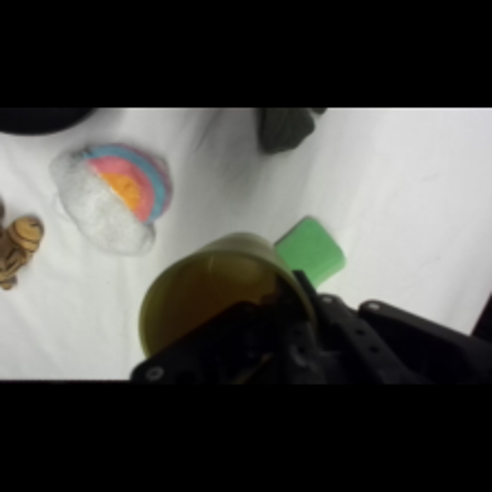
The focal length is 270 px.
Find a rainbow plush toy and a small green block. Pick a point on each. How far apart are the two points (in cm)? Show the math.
Rainbow plush toy: pixel (115, 196), depth: about 26.0 cm
Small green block: pixel (310, 249), depth: about 35.5 cm
Difference in the image plane: about 22.1 cm
Depth difference = 35.5 - 26.0 = 9.5 cm
Distance = sqrt(difference in the image plane^2 + depth difference^2) = sqrt(22.1^2 + 9.5^2) = 24.1 cm
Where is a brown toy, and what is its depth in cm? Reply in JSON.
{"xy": [18, 249], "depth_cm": 30.2}
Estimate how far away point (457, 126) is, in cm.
36.7
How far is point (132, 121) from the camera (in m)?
0.29
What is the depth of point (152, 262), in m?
0.36
